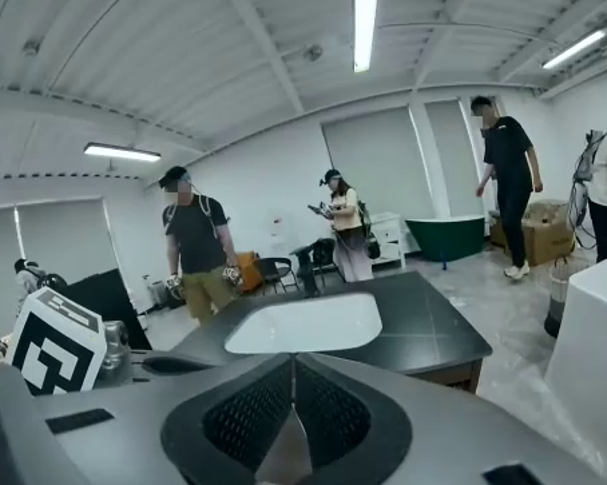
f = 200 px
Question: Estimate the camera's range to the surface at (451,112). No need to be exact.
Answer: About 9 ft.

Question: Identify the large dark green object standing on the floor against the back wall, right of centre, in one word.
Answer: bathtub

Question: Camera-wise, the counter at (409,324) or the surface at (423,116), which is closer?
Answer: The counter at (409,324) is the nearer one.

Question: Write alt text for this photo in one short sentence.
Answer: A wide-angle view from a gripper shows several people standing around a dark table in a white-walled room.

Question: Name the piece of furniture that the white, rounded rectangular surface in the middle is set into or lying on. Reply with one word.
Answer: table

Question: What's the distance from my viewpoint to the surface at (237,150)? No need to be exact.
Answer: Looks like 11 ft.

